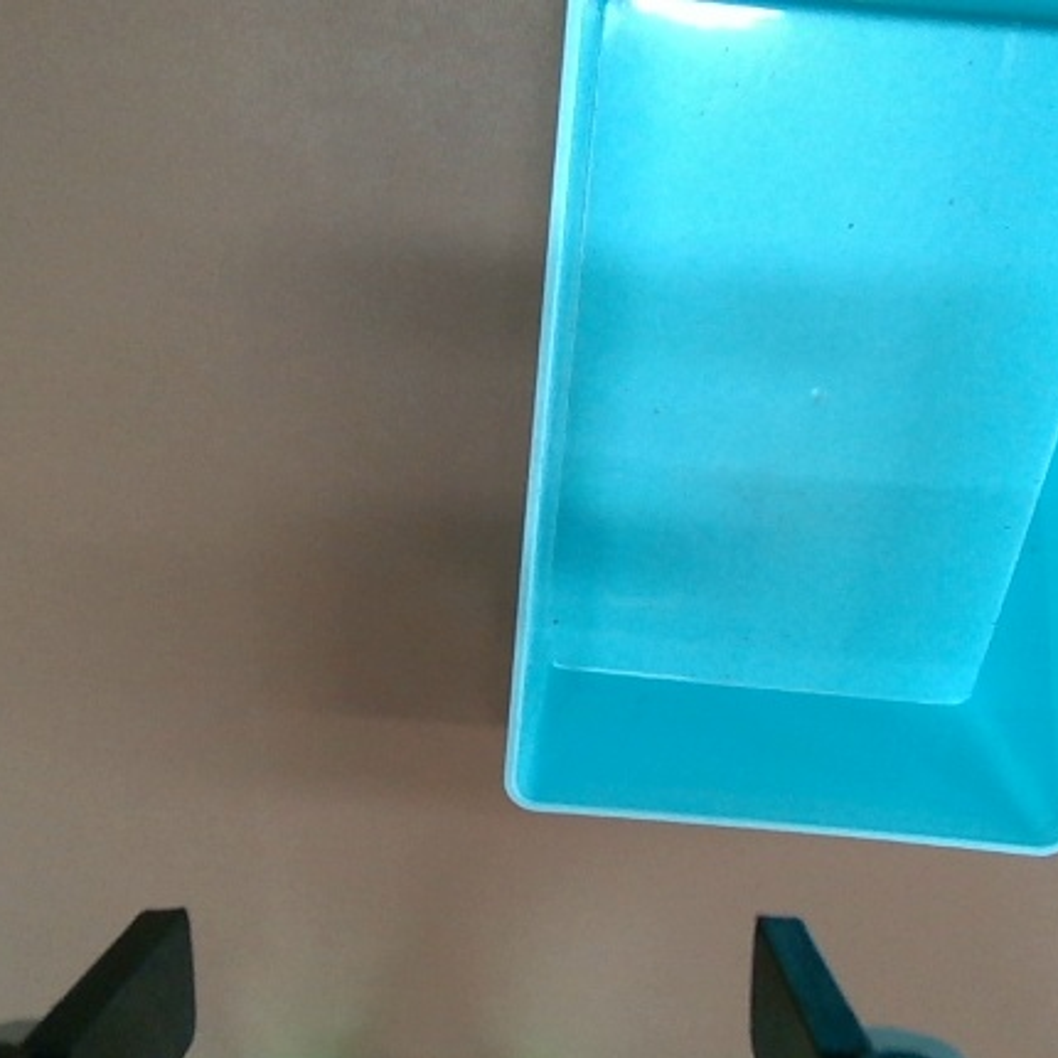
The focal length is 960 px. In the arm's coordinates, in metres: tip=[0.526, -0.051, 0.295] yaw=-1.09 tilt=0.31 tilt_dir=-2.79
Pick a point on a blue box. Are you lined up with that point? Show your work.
Blue box: pixel (859, 419)
Where the gripper would land: (529, 539)
Error right in the picture ~ 0.142 m
Error up in the picture ~ 0.017 m
Picture right, in the arm's axes = (cos(yaw), sin(yaw)) = (cos(-1.09), sin(-1.09)) = (0.462, -0.887)
Picture up, in the arm's axes = (-sin(yaw), cos(yaw)) = (0.887, 0.462)
Move = error right * picture right + error up * picture up = 0.142 * (0.462, -0.887) + 0.017 * (0.887, 0.462) = (0.081, -0.118) m
Target = tip + move = (0.526, -0.051) + (0.081, -0.118) = (0.607, -0.169) m
Length of the move = sqrt(0.081**2 + (-0.118)**2) = 0.143 m
Lined up (within 0.02 m)? 0.143 >= 0.02, so no
